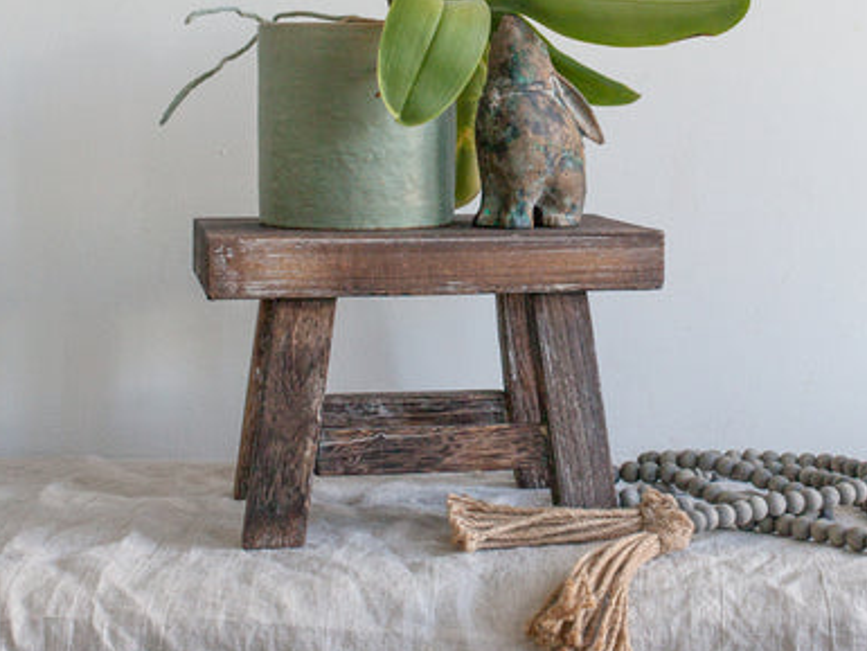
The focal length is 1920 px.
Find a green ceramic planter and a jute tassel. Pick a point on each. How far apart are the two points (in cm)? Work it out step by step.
Green ceramic planter: at (343, 136), depth ~ 122.1 cm
Jute tassel: at (591, 577), depth ~ 111.5 cm
Gap in the image plane ~ 30.1 cm
Depth gap = 122.1 - 111.5 = 10.6 cm
Distance = sqrt(gap in the image plane**2 + depth gap**2) = sqrt(30.1**2 + 10.6**2) = 31.9 cm
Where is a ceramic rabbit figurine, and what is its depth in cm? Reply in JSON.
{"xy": [530, 136], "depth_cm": 123.3}
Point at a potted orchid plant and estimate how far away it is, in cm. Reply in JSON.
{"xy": [426, 66], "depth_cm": 114.9}
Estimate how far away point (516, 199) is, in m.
1.245
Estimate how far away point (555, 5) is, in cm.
125.0
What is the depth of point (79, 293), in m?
1.499
